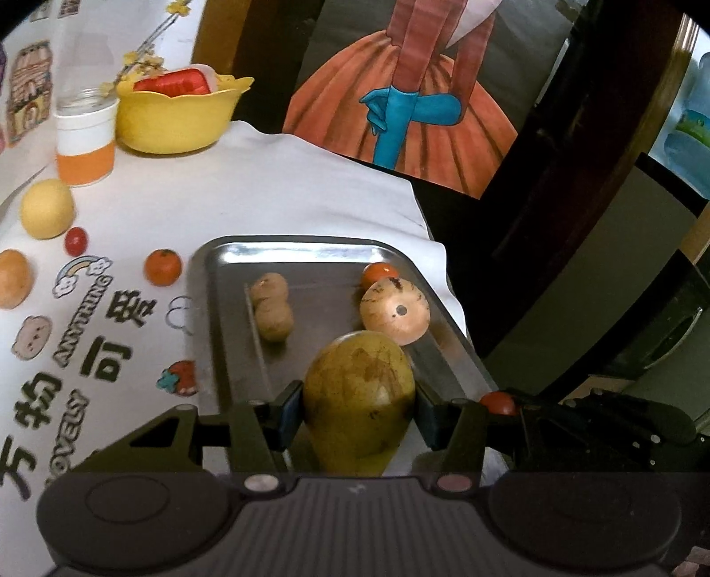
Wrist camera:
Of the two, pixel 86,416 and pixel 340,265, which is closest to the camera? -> pixel 86,416
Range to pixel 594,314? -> 0.61 metres
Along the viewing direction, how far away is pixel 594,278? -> 0.62 metres
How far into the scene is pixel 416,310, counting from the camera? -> 0.24 metres
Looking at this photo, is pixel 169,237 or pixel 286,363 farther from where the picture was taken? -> pixel 169,237
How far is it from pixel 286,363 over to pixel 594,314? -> 0.71 metres
